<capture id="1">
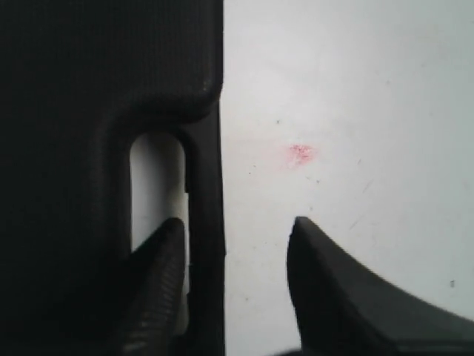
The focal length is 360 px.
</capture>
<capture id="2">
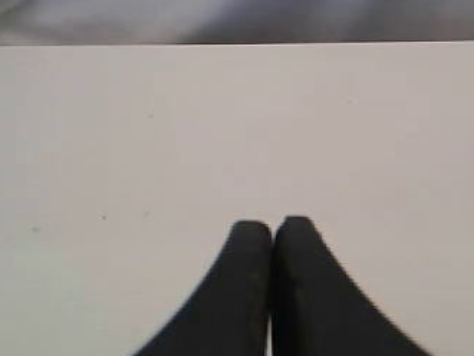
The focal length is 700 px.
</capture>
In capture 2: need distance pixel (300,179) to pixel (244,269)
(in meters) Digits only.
0.392

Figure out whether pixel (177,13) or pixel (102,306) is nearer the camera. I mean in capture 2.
pixel (102,306)

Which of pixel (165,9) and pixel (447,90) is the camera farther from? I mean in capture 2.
pixel (165,9)

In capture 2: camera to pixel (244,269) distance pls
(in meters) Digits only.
0.097

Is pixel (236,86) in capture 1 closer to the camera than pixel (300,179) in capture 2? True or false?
True.

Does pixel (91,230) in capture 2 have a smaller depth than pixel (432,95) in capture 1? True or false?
False.

